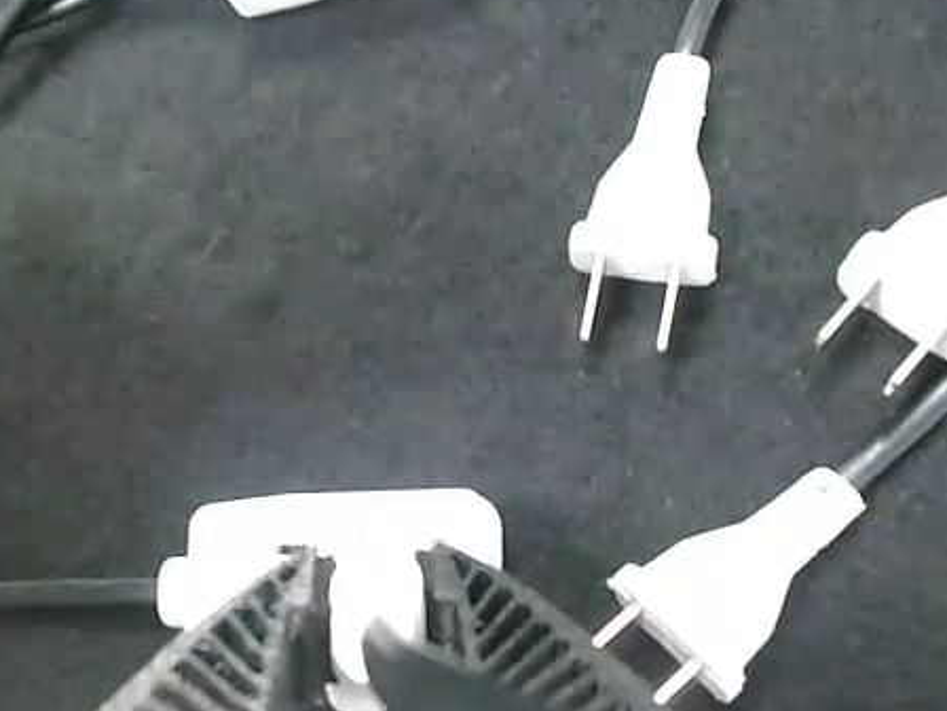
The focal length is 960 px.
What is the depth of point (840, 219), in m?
0.161
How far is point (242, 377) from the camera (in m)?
0.176
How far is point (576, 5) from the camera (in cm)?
17.7
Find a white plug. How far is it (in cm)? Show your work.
Position in the image: (645, 227)
Edge pixels: (592, 202), (711, 202)
Size in pixels = 711 - 592 = 119 px
True size ≈ 1.9 cm
Depth = focal length × true size / size in pixels = 960 × 1.9 / 119 = 15.3 cm
